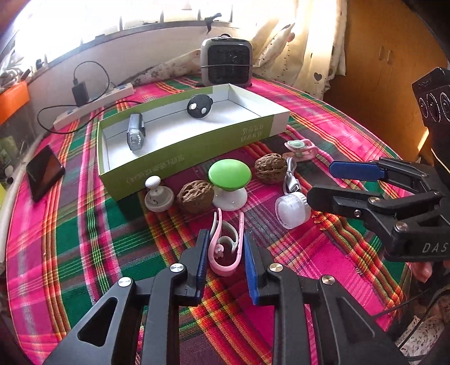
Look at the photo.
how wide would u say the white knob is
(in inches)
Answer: 0.9
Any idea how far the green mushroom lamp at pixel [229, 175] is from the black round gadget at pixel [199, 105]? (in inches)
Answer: 6.6
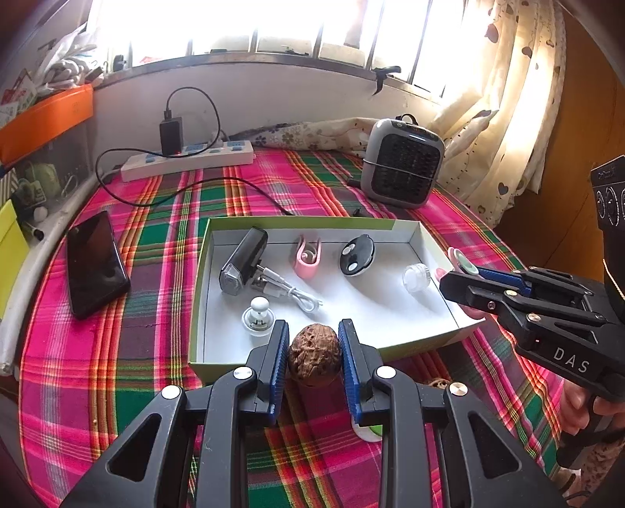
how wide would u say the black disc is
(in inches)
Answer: 1.6
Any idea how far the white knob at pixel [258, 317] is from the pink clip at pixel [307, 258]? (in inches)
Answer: 3.4
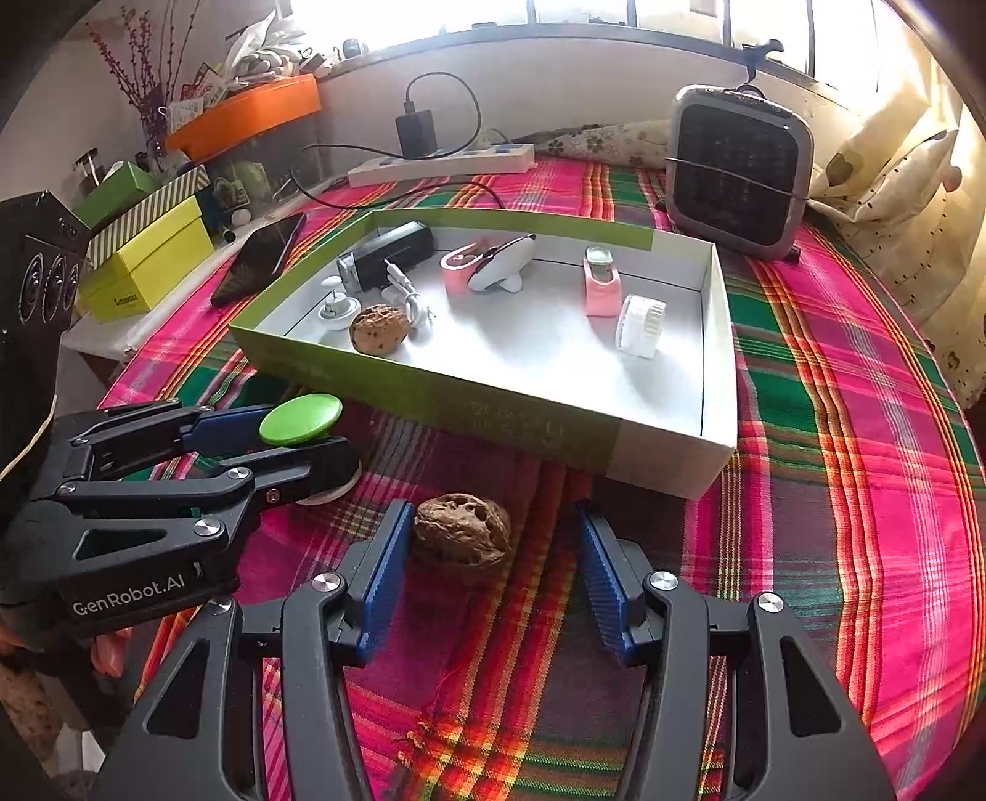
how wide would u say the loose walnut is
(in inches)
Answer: 1.1
